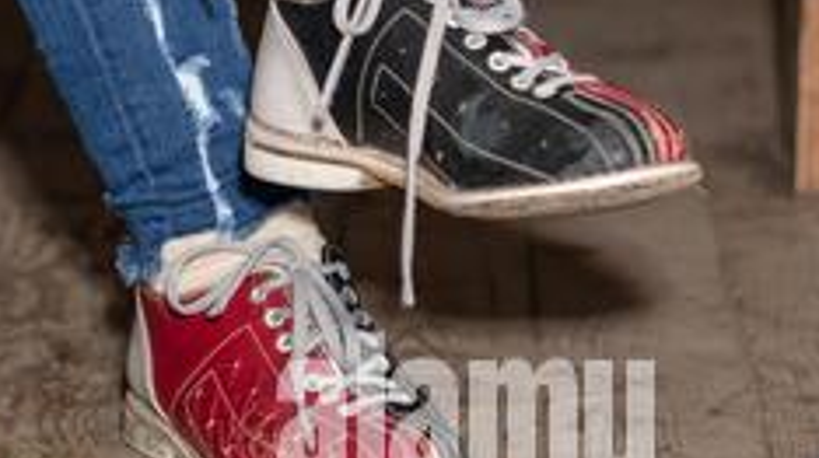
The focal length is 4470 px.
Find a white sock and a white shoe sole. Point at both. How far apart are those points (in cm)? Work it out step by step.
White sock: pixel (232, 260), depth ≈ 240.5 cm
White shoe sole: pixel (435, 194), depth ≈ 223.2 cm
Offset across the image ≈ 11.3 cm
Depth offset = 240.5 - 223.2 = 17.3 cm
Straight-line distance = √(offset across the image² + depth offset²) = √(11.3² + 17.3²) = 20.7 cm
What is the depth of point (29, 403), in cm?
255.4
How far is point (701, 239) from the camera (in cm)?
283.7
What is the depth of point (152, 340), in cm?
243.0
